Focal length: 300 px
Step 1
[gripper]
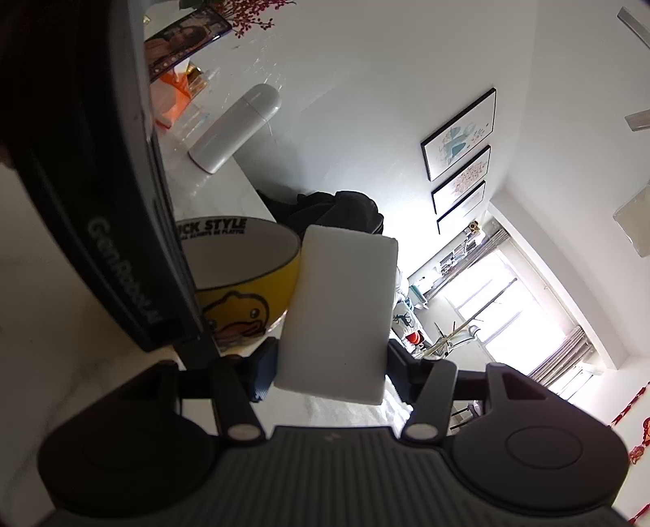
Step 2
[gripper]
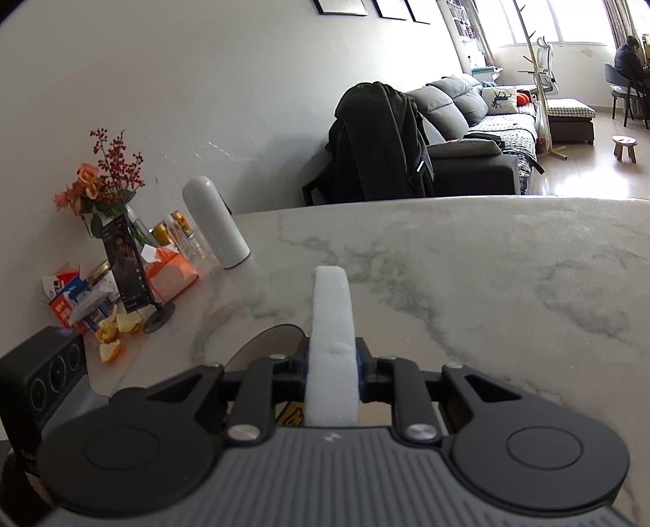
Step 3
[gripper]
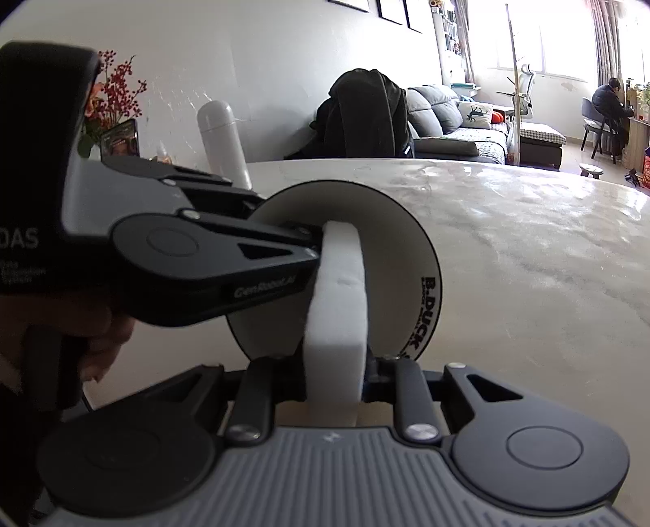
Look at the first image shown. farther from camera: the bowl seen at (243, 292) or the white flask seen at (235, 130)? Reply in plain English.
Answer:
Of the two, the bowl seen at (243, 292) and the white flask seen at (235, 130), the farther is the white flask.
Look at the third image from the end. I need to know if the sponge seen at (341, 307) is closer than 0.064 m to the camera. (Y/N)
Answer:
N
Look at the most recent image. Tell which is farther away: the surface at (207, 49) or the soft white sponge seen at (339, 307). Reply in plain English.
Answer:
Of the surface at (207, 49) and the soft white sponge seen at (339, 307), the one with the larger depth is the surface at (207, 49).
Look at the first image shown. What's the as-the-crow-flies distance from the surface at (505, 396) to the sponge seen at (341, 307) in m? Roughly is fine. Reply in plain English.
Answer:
Going straight from the surface at (505, 396) to the sponge seen at (341, 307) covers 0.1 m.
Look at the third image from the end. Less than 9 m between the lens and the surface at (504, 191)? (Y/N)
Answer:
Y
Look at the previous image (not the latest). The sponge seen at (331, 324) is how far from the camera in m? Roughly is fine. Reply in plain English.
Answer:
The sponge seen at (331, 324) lies at roughly 0.1 m from the camera.
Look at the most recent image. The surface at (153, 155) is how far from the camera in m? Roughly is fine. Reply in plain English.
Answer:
Seen from the camera, the surface at (153, 155) lies at a depth of 0.8 m.
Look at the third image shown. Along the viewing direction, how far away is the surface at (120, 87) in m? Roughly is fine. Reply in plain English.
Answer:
The range from the camera to the surface at (120, 87) is 0.5 m.
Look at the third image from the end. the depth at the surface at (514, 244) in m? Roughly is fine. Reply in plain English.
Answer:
Looking through the camera, the surface at (514, 244) is about 4.4 m away.
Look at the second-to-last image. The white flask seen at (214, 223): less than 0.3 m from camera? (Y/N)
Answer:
N
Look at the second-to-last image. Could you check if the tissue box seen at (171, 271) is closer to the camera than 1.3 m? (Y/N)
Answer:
Y
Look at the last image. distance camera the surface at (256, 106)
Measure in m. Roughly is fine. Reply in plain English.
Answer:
The surface at (256, 106) is at a depth of 1.1 m.
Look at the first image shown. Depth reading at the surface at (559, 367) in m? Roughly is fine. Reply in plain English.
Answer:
In camera coordinates, the surface at (559, 367) has a depth of 3.7 m.
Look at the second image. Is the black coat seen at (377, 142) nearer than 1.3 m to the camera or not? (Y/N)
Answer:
Y
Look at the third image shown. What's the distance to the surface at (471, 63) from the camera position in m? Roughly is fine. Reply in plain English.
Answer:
The range from the camera to the surface at (471, 63) is 3.4 m.
